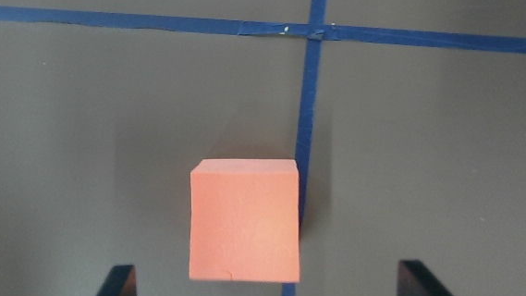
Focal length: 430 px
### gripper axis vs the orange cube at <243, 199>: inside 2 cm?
Yes.

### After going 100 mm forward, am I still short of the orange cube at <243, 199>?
No.

